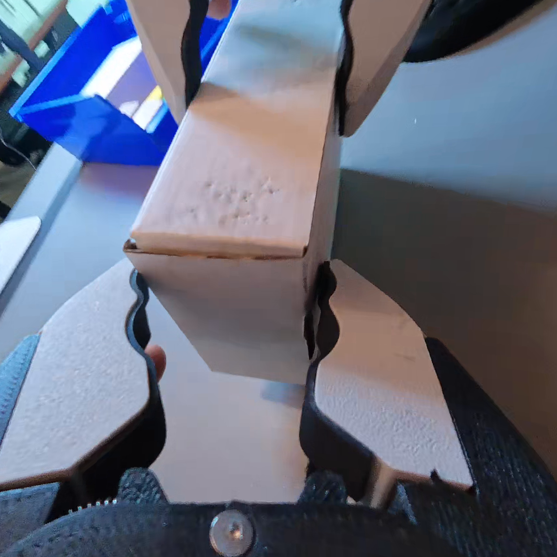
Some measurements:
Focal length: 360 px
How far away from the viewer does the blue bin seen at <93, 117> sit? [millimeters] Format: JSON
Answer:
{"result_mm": 333}
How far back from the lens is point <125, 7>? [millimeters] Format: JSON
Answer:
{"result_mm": 479}
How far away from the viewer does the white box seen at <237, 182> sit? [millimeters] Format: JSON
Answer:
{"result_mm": 104}
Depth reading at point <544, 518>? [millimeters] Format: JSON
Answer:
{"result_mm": 61}
